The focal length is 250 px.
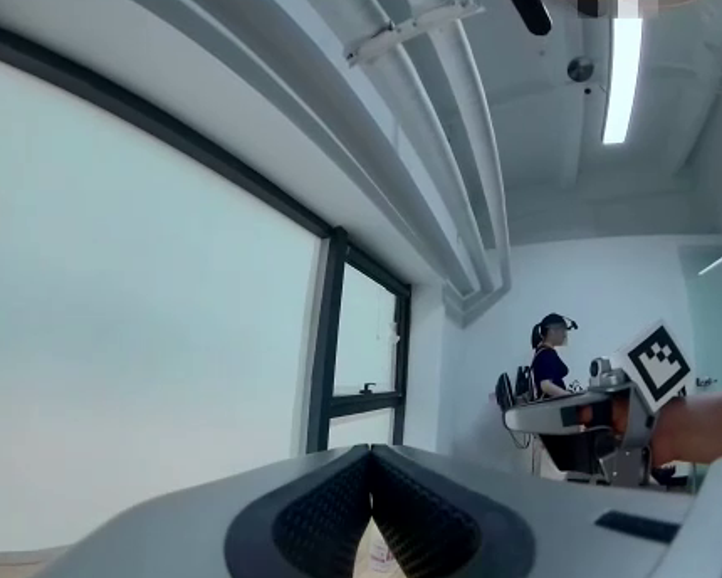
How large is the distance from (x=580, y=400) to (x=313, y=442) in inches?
42.46

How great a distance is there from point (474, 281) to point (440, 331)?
953 mm

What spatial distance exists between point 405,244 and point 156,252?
1159mm

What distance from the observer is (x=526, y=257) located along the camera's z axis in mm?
2517

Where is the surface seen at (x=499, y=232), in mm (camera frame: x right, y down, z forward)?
(924, -395, 1588)

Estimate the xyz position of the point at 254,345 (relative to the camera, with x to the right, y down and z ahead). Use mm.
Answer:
(-414, 211, 924)

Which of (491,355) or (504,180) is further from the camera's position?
(504,180)

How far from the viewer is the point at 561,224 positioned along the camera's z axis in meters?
2.399

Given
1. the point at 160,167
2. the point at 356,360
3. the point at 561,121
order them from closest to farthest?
the point at 160,167 < the point at 356,360 < the point at 561,121

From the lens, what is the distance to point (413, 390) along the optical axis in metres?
1.751

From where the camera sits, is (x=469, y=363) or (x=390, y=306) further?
(x=469, y=363)

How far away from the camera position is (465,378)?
8.039ft

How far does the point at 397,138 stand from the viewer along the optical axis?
103.0 cm

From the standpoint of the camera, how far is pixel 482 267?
2.143 m

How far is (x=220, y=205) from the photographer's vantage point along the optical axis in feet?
2.853

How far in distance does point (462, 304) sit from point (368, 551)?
2.662m

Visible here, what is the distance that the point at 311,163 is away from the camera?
0.896 m
